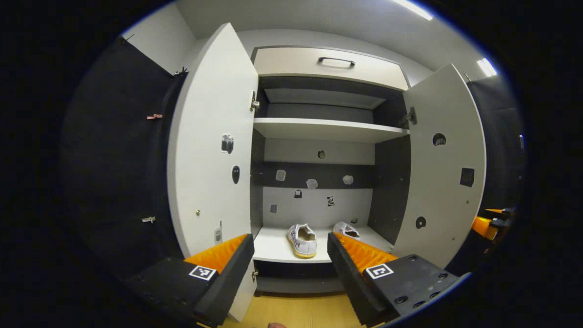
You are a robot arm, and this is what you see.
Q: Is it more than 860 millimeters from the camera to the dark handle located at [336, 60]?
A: No
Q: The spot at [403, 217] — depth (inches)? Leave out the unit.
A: 14.5
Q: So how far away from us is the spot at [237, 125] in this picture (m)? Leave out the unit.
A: 0.288
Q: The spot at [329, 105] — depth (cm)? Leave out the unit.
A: 62.2
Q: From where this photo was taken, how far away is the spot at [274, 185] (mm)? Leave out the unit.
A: 643
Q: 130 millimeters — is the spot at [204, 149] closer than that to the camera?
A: No
